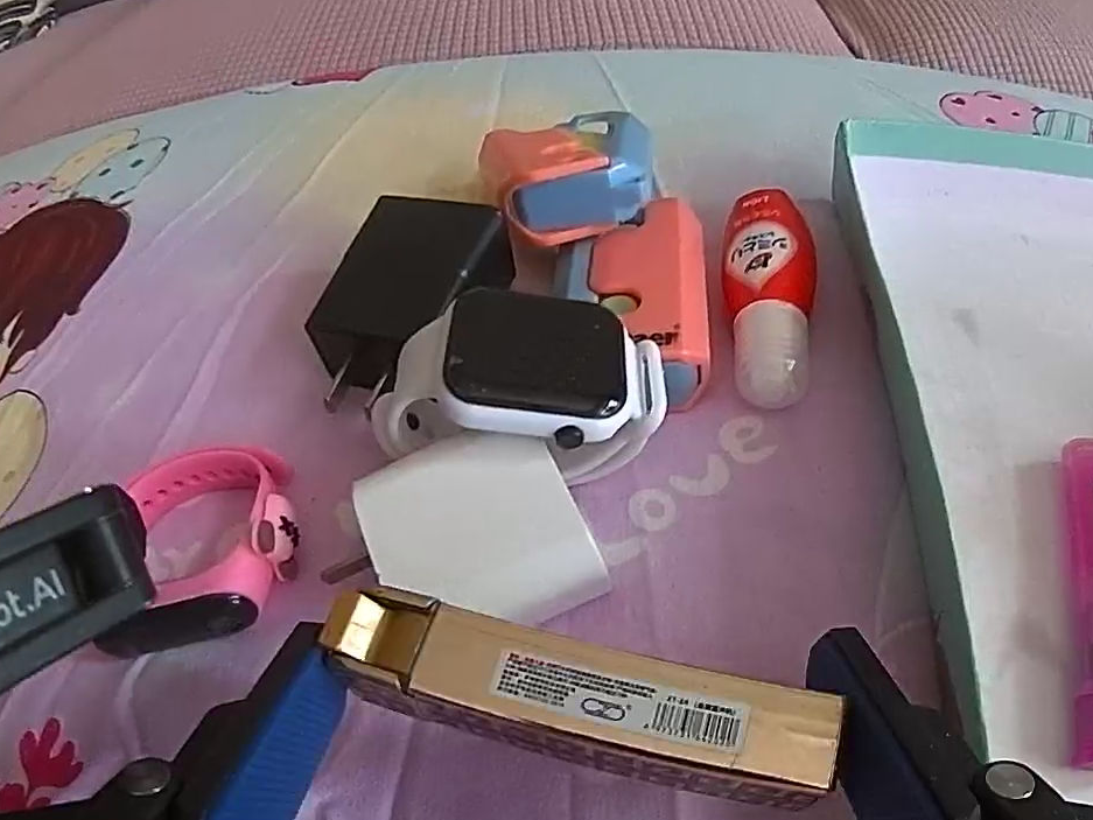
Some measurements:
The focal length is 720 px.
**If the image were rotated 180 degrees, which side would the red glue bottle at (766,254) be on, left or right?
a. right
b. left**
b

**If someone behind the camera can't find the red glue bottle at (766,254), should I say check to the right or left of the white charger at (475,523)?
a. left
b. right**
b

